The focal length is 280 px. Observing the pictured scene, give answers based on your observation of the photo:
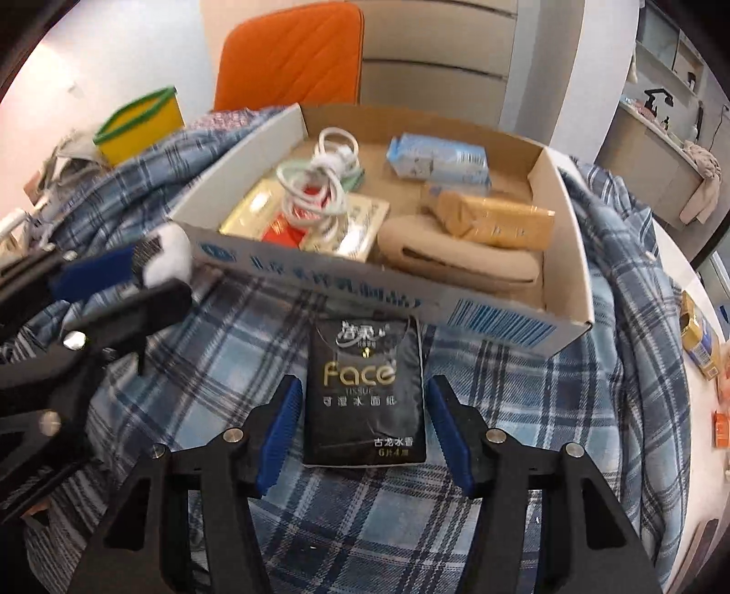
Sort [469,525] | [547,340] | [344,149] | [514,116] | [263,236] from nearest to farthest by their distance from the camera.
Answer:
[469,525]
[547,340]
[263,236]
[344,149]
[514,116]

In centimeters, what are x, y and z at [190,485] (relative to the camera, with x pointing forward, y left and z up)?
(5.8, 5.1, -5.2)

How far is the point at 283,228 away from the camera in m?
0.14

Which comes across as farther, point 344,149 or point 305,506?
point 344,149

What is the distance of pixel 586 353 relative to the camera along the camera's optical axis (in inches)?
4.69

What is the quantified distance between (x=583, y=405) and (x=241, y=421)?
176 millimetres

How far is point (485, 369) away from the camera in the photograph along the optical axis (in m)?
0.13

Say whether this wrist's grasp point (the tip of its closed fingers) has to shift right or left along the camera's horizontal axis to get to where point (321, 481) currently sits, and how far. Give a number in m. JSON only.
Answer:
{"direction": "left", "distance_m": 0.020}

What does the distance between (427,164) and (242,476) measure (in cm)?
21.4

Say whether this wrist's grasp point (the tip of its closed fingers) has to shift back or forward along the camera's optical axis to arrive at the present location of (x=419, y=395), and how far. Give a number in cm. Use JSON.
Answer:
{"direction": "back", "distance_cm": 2.5}

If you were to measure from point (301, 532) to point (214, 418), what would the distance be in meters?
0.07

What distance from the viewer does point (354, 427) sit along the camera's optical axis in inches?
3.82

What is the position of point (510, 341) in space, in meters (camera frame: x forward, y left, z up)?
(0.126, -0.073, -0.017)

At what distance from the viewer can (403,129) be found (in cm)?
21.5

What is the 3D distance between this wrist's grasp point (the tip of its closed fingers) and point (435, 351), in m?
0.04

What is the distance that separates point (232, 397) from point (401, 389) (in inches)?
3.28

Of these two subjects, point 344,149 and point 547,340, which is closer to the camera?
point 547,340

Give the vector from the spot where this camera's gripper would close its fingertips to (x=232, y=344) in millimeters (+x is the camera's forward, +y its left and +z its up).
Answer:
(9, 72, 17)

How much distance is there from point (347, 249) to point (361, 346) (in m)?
0.05

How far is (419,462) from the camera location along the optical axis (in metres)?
0.09

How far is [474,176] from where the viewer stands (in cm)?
18.5

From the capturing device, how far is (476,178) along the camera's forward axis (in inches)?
7.31

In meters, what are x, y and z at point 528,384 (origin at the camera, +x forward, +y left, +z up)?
(0.123, -0.085, -0.039)

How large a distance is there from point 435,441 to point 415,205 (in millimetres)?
152

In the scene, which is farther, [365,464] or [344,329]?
[344,329]

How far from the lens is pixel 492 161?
20.8 centimetres

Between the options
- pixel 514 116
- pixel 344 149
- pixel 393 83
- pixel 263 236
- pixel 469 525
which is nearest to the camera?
pixel 469 525
